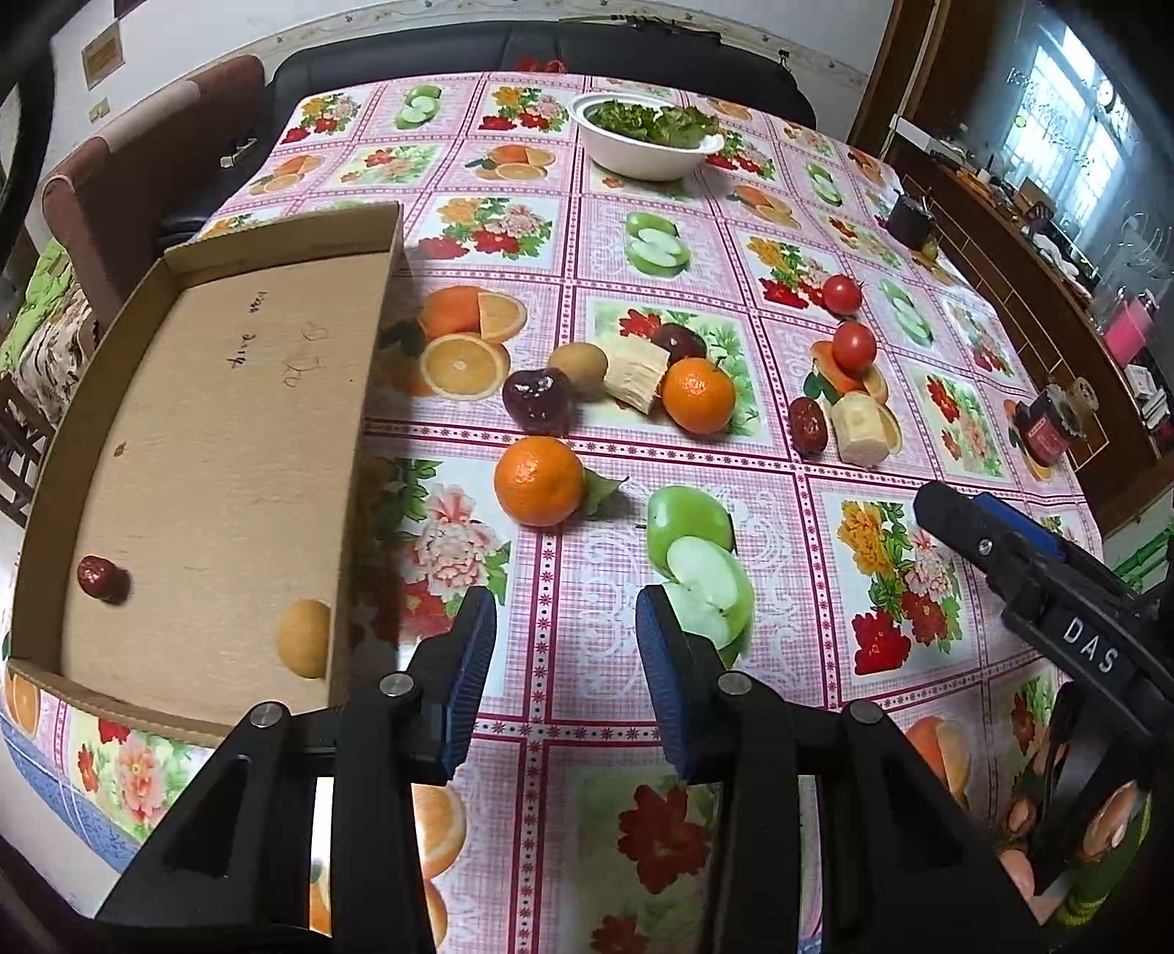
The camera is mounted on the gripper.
1. Which has more distance from the camera: the yellow fruit at x=302, y=637 or the worktop at x=557, y=601?
The worktop, I'd say.
2. To grasp the mandarin at x=539, y=481, what opening width is needed, in m?
Looks like 0.034 m.
3. Estimate, in the real 3D scene, the distance from the worktop at x=557, y=601 to the box at x=219, y=439. Measure in m.
Around 0.183 m.
